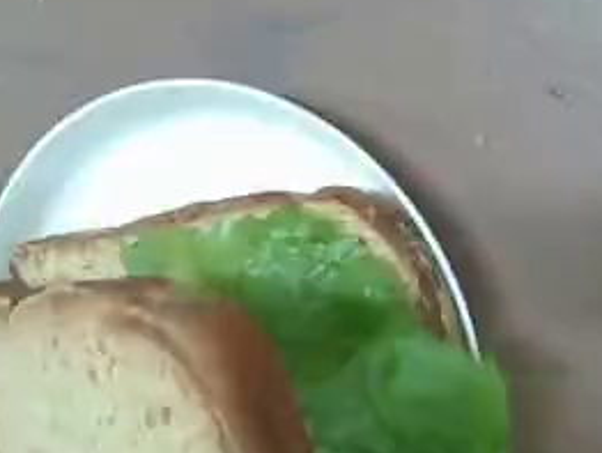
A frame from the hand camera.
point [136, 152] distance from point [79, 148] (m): 0.018
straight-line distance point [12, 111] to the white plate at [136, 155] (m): 0.063
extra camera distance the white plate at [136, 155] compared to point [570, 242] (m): 0.054
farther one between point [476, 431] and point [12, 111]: point [12, 111]
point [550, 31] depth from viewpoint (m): 0.229
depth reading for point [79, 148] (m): 0.286
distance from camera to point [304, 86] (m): 0.264
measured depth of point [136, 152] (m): 0.284
